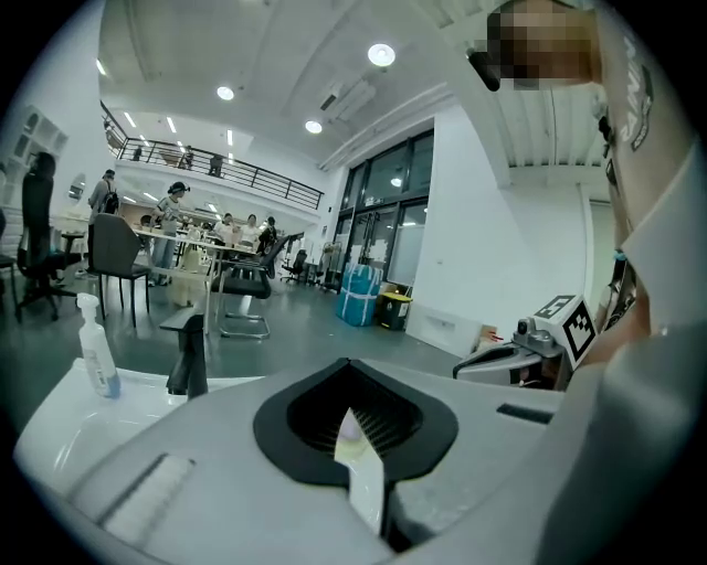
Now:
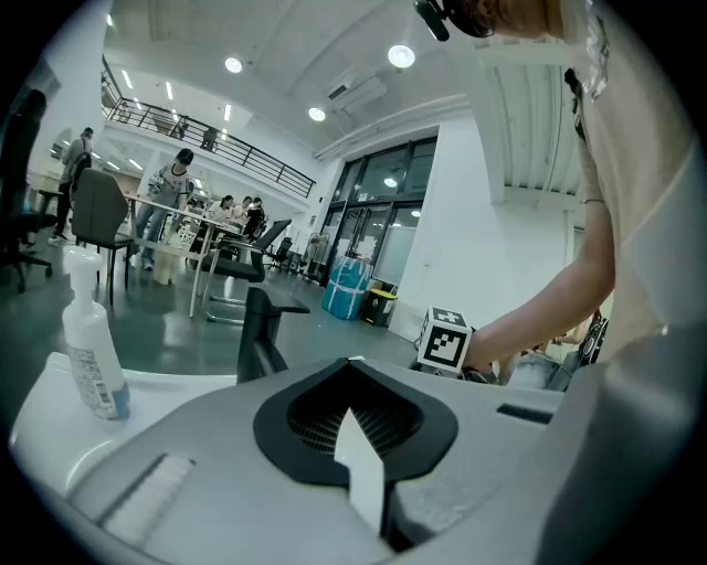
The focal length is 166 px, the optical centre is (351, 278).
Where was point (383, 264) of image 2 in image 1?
[397, 266]
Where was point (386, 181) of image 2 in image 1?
[392, 181]
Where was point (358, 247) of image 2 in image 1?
[370, 252]
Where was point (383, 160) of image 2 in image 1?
[386, 161]
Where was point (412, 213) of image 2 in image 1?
[423, 210]
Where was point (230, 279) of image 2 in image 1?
[247, 296]
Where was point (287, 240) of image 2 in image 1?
[302, 252]
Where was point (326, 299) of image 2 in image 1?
[339, 307]
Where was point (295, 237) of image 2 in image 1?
[310, 249]
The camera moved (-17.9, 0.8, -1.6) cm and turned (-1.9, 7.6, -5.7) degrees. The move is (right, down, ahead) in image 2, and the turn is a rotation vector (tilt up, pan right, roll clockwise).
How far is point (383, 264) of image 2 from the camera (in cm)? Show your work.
Same point in image 1: (397, 266)
Lens distortion: small
With the camera's turn undone = (397, 266) rotated by (1.9, -7.6, 5.7) degrees = (375, 264)
Disparity in x = 375 - 383 = -8 px, too small to triangulate
Estimated depth: about 373.8 cm
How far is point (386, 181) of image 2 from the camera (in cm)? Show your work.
Same point in image 1: (392, 181)
Lens distortion: too large to triangulate
Estimated depth: about 416.6 cm
